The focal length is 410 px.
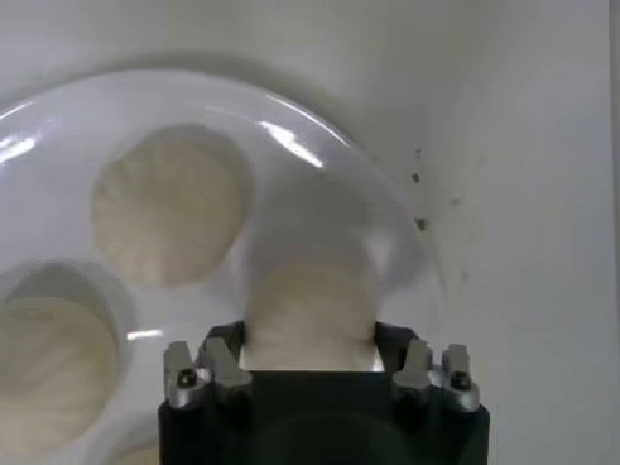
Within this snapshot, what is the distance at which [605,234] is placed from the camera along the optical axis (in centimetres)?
31.2

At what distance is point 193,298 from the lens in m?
0.252

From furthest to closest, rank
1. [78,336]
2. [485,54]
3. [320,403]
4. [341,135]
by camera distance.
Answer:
[485,54] > [341,135] > [78,336] > [320,403]

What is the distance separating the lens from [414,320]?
0.881ft

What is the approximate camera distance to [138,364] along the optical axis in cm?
23.9

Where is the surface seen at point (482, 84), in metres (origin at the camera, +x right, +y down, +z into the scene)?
(0.122, -0.105, 0.298)

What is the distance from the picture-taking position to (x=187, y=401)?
0.461ft

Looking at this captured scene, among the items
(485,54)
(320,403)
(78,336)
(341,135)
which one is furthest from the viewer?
(485,54)

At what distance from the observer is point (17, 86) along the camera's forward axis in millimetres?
235

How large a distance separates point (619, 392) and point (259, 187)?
11.91 inches

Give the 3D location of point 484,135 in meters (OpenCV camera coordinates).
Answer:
(0.122, -0.068, 0.296)

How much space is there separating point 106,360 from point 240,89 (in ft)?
0.564

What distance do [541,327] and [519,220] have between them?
7.7cm

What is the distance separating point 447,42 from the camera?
11.56 inches

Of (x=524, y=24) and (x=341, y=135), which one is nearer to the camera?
(x=341, y=135)

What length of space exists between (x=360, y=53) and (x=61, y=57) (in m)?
0.188

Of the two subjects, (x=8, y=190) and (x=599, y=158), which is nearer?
(x=8, y=190)

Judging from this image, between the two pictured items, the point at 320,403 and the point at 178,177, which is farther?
the point at 178,177

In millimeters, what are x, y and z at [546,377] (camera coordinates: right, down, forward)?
(167, 102, 298)

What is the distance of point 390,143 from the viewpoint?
0.280 metres

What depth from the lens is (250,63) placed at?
26.3 centimetres

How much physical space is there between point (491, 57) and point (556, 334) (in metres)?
0.202

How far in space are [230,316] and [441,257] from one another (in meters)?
0.146
